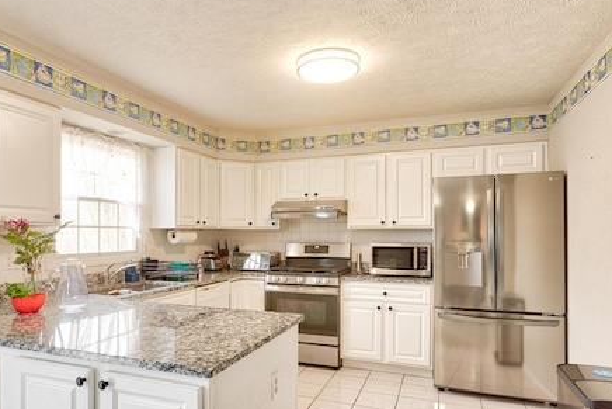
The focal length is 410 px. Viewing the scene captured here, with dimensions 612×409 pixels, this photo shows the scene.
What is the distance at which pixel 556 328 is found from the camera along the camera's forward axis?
3118 millimetres

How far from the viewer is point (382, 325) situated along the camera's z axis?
12.4 ft

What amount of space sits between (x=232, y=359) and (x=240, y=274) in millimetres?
2941

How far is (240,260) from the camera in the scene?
4.52 meters

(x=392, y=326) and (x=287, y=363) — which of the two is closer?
(x=287, y=363)

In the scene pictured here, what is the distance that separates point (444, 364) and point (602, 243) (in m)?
1.55

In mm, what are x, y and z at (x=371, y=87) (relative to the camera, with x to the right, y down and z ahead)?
(496, -900, 3307)

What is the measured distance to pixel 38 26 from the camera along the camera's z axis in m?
2.19

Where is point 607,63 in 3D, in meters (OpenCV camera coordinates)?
(1.69, -0.78, 2.50)

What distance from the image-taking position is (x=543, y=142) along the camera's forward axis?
3761mm

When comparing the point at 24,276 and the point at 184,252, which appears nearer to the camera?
the point at 24,276

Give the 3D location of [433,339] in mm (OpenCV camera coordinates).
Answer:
(1104, 1194, 3582)

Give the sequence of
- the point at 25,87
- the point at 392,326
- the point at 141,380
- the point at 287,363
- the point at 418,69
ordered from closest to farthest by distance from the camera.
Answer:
the point at 141,380, the point at 287,363, the point at 25,87, the point at 418,69, the point at 392,326

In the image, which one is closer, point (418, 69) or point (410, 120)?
point (418, 69)

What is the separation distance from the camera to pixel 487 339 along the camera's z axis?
3279 millimetres

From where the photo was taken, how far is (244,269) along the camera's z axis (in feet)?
14.6

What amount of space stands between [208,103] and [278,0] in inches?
67.3

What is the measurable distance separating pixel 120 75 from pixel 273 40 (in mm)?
1235

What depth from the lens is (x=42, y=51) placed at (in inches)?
95.9

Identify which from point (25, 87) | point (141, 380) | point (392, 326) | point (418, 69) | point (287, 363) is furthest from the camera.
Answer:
point (392, 326)

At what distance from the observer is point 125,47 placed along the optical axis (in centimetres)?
247

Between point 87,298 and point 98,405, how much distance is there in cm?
119

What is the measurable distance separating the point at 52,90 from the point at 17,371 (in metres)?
1.76
